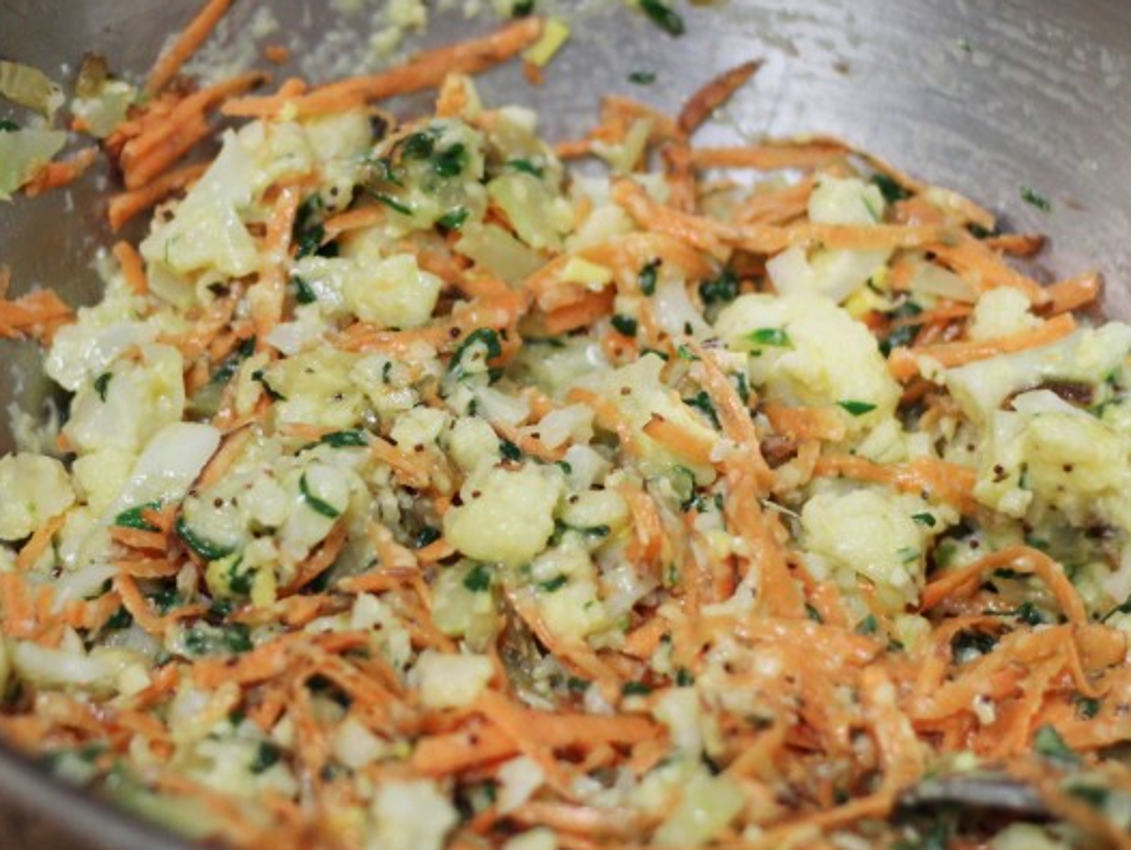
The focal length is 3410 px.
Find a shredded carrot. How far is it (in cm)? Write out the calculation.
Position in the image: (398, 76)
Opposite edges: (226, 112), (540, 31)
Span in pixels = √((540 - 226)² + (112 - 31)²) = 324 px
True span ≈ 5.4 cm
Depth = focal length × true span / span in pixels = 3410 × 5.4 / 324 = 56.8 cm
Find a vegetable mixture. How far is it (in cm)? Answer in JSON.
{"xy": [562, 506], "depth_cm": 50.8}
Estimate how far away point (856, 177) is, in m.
0.565
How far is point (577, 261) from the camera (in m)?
0.542
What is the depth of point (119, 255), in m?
0.548
